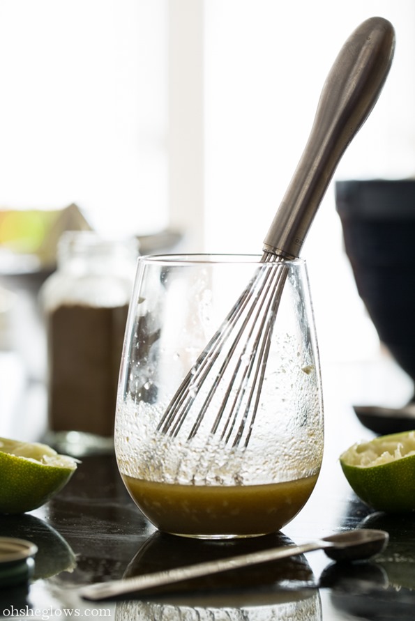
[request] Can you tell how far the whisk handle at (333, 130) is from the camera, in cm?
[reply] I'd estimate 54.4 centimeters.
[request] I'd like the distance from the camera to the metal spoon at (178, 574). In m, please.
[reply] 0.483 meters from the camera.
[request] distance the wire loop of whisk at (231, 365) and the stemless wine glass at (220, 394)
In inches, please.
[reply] It comes to 0.5 inches.
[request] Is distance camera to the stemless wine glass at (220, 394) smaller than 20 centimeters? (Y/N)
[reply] N
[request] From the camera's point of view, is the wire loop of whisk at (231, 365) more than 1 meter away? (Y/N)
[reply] N
